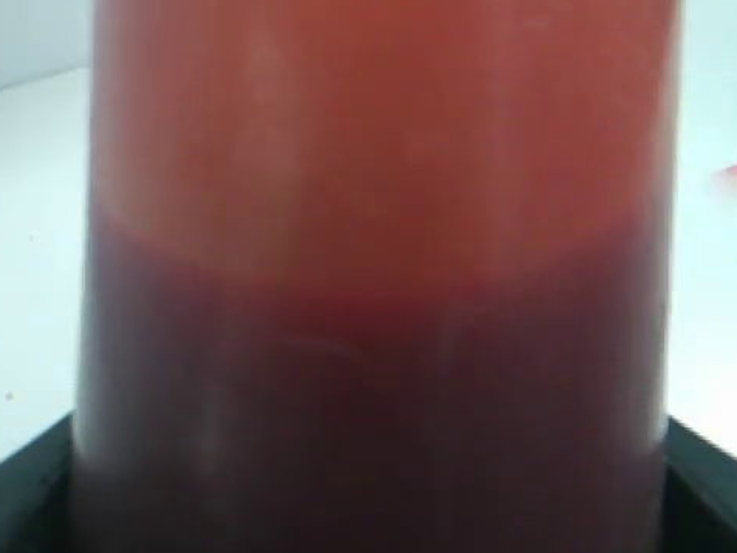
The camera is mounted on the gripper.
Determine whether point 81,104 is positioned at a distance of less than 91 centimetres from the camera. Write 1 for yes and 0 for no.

1

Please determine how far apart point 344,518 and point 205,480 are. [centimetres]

About 1.4 centimetres

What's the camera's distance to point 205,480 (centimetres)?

About 7.3 centimetres

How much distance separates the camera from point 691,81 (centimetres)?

About 36.2 centimetres

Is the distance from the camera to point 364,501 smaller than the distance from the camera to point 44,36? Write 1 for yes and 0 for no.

1

